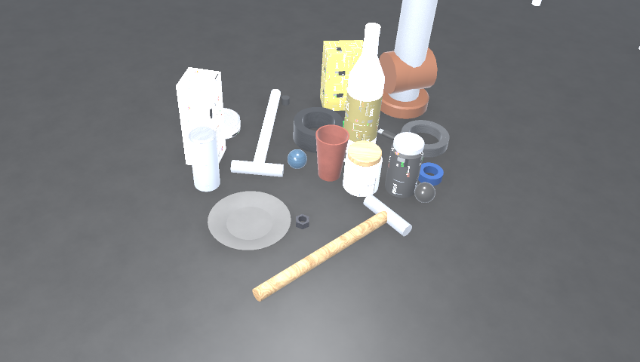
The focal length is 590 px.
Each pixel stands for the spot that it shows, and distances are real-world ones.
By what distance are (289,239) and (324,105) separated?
0.436 m

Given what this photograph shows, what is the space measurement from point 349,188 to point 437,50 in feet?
2.267

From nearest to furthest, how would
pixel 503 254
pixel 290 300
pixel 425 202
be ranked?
pixel 290 300
pixel 503 254
pixel 425 202

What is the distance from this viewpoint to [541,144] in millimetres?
1397

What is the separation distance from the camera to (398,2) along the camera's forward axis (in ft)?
6.366

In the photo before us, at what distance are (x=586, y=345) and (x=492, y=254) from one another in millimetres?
226

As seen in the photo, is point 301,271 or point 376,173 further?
point 376,173

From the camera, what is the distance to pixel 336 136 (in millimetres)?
1243

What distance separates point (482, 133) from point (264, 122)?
524mm

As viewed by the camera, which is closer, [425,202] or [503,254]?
[503,254]

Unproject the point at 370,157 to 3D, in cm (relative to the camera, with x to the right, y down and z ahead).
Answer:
(10.0, -4.6, 116.8)

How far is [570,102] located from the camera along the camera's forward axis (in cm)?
154.1

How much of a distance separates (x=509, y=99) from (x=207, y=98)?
814 mm

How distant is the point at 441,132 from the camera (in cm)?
137.1

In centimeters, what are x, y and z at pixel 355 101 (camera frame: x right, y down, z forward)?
(7.5, -16.7, 123.3)

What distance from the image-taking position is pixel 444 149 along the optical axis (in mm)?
1349

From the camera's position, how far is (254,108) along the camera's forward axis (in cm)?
144.4

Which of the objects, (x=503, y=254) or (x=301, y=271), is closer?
(x=301, y=271)

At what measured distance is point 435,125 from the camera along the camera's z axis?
4.562ft

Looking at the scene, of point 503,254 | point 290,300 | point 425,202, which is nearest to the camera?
point 290,300

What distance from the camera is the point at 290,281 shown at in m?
1.037

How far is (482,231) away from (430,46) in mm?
746

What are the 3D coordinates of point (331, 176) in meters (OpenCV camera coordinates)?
(0.025, -0.009, 1.248)
